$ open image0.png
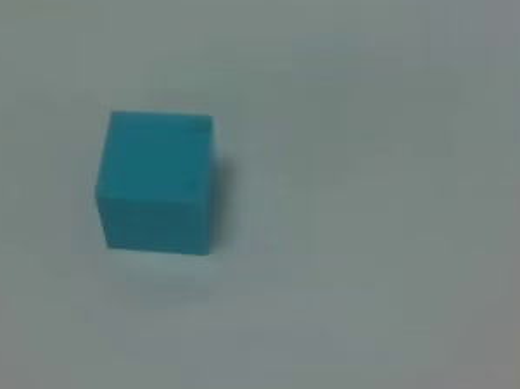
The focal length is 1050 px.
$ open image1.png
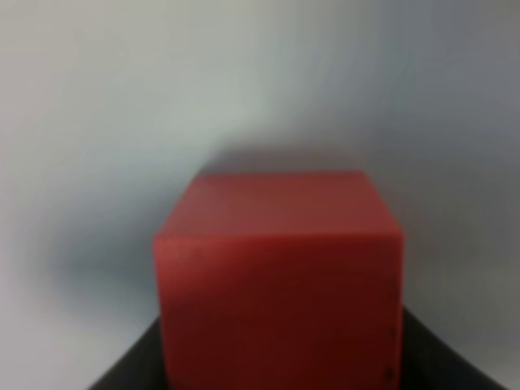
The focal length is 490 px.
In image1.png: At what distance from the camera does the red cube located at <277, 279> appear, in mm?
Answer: The z-distance from the camera to the red cube located at <277, 279> is 90 millimeters.
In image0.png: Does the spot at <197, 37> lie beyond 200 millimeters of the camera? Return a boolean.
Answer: True
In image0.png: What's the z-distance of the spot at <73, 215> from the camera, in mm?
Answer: Seen from the camera, the spot at <73, 215> lies at a depth of 421 millimeters.
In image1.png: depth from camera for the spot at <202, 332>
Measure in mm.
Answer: Seen from the camera, the spot at <202, 332> lies at a depth of 92 millimeters.
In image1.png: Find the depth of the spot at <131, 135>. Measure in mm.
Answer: In camera coordinates, the spot at <131, 135> has a depth of 124 millimeters.
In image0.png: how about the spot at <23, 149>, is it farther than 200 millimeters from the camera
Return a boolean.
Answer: True
